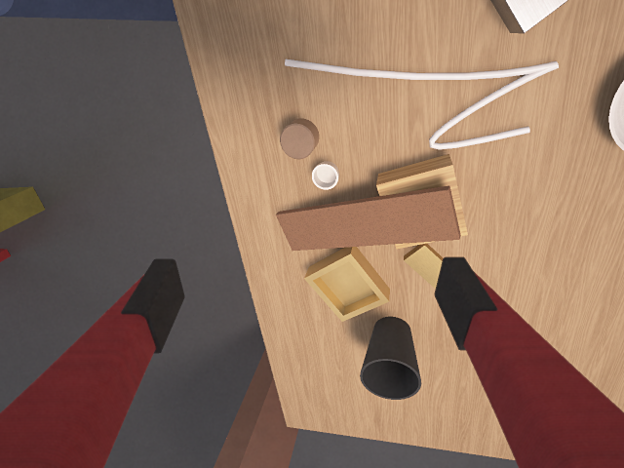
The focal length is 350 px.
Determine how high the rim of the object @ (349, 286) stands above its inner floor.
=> 1.8 centimetres.
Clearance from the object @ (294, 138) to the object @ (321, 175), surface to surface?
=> 1.6 centimetres.
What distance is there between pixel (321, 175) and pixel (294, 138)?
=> 5.7 centimetres.
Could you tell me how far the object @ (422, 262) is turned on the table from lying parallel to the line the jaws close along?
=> 40°.
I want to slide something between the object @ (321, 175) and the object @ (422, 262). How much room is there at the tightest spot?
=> 12.5 centimetres.
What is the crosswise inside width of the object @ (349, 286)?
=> 5.9 centimetres.
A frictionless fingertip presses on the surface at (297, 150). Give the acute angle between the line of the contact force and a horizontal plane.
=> 90°.
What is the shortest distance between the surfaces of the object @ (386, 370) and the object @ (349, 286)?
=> 3.5 centimetres.
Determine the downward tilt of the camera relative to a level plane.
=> 57°.
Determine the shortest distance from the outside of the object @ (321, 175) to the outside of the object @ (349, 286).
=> 8.2 centimetres.
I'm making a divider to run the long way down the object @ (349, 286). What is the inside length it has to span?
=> 6.7 centimetres.
